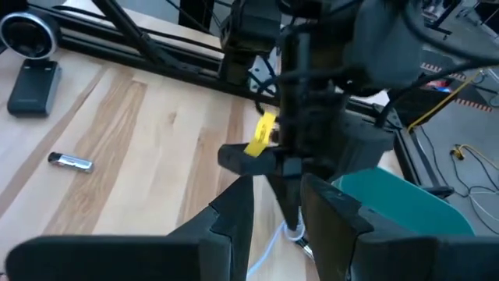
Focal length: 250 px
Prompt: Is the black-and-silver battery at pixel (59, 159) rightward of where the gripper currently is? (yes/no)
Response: No

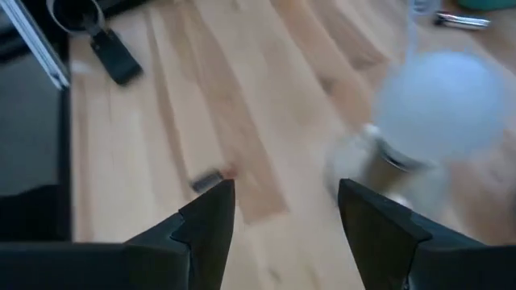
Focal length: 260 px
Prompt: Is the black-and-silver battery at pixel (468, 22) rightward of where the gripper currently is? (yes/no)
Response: Yes

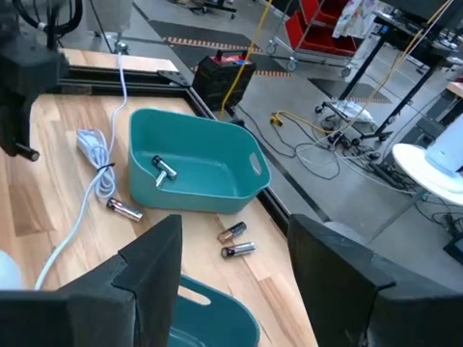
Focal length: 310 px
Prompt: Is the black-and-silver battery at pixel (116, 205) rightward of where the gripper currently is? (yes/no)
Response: No

